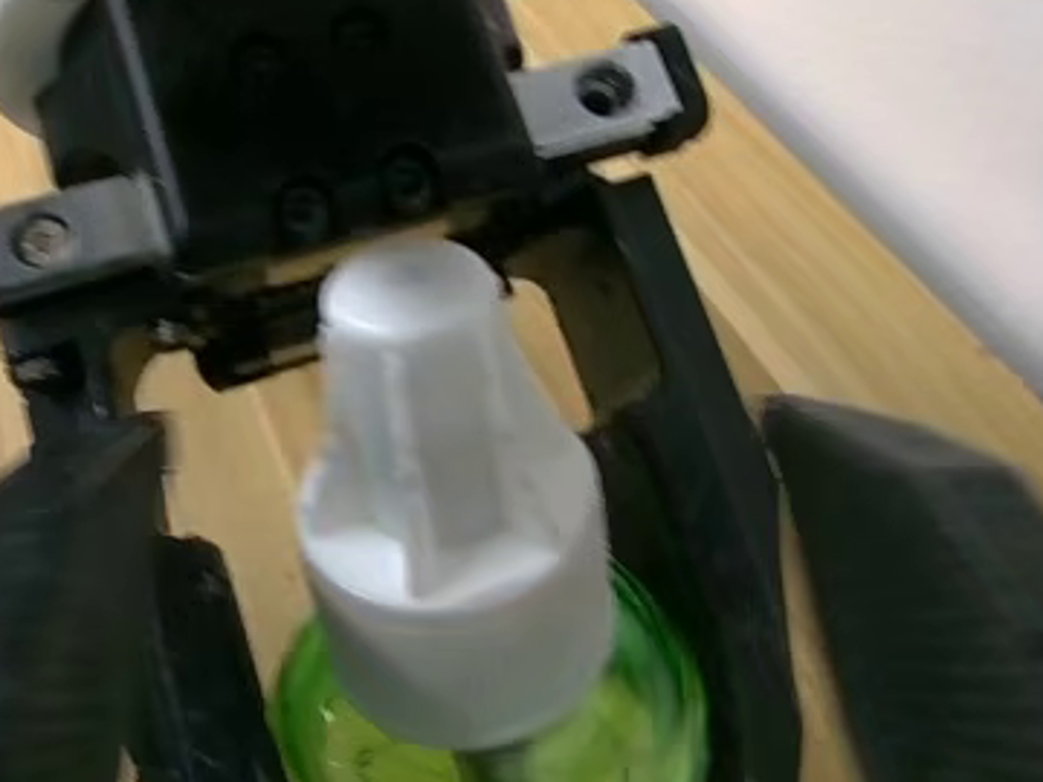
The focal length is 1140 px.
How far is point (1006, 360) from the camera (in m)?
0.342
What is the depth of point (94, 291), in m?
0.126
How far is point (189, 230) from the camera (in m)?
0.108
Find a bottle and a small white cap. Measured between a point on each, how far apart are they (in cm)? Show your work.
Bottle: at (485, 705), depth ≈ 10.1 cm
Small white cap: at (447, 514), depth ≈ 9.6 cm
Gap in the image plane ≈ 1.8 cm
Depth gap = 10.1 − 9.6 = 0.5 cm
Straight-line distance = √(gap in the image plane² + depth gap²) = √(1.8² + 0.5²) = 1.9 cm
